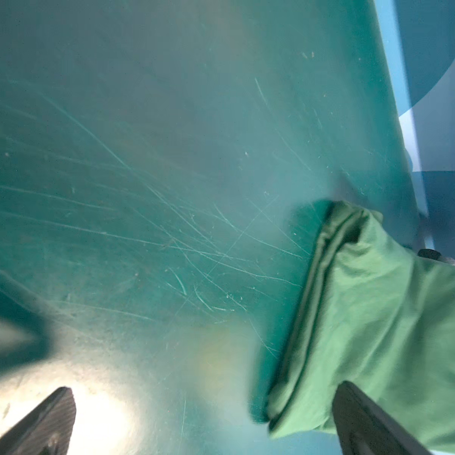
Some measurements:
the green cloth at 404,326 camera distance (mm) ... 264
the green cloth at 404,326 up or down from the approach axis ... down
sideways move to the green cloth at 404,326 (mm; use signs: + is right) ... 214
